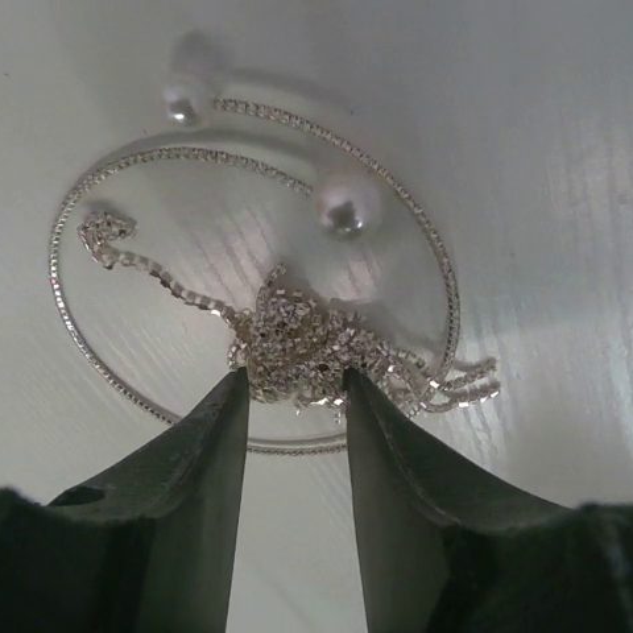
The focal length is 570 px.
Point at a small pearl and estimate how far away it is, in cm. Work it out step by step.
Pixel: (346, 191)
Endpoints: (317, 209), (380, 202)
Span in the image = sqrt((380 - 317)^2 + (209 - 202)^2) = 63 px
True span ≈ 1.4 cm
Depth = focal length * true span / span in the image = 570 * 1.4 / 63 = 12.7 cm
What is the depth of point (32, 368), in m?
0.185
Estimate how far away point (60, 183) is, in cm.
13.7
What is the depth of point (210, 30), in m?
0.107
